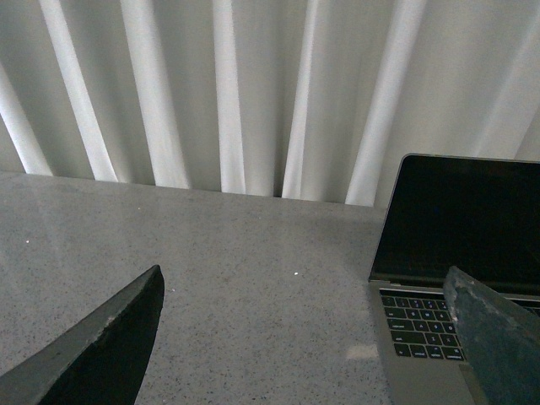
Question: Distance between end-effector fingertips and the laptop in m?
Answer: Around 0.388 m

